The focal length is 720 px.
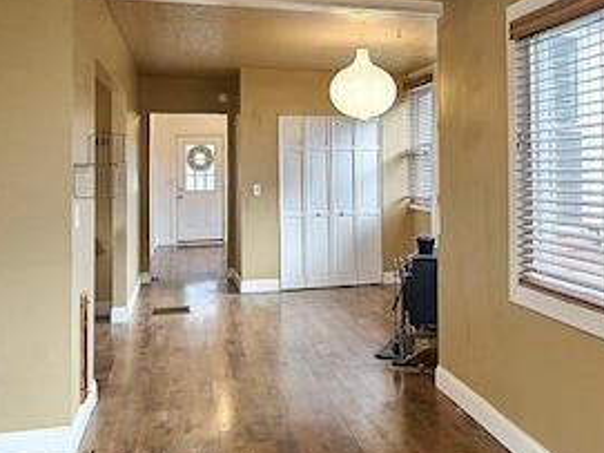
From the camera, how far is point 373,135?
27.3 ft

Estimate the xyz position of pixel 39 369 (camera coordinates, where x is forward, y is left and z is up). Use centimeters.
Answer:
(369, 122, -68)

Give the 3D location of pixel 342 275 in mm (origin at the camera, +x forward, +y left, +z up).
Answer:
(8368, -492, -565)

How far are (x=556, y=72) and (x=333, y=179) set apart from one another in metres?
5.41

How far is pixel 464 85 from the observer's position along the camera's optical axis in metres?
3.88

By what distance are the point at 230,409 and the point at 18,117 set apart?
1.88 meters

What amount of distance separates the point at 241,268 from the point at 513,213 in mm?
5245

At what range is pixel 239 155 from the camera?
26.8 feet

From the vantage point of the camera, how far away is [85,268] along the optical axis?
438cm

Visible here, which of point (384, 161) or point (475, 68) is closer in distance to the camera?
point (475, 68)

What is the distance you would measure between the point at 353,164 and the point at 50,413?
519 centimetres

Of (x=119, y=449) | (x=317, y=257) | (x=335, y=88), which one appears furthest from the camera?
(x=317, y=257)

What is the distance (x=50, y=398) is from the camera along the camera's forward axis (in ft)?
12.2

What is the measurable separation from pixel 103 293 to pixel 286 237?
6.61 ft

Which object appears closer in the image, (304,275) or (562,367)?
(562,367)

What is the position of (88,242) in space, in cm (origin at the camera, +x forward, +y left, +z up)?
(434, 118, -9)

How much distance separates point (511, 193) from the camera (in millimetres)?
3319

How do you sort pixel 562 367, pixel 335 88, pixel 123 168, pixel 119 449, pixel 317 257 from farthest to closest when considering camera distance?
pixel 317 257 → pixel 123 168 → pixel 335 88 → pixel 119 449 → pixel 562 367

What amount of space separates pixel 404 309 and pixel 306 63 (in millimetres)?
3246

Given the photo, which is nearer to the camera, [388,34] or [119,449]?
[119,449]

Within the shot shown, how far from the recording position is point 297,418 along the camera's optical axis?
156 inches

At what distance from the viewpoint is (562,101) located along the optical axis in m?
2.85

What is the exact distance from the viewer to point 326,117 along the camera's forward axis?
26.8 ft
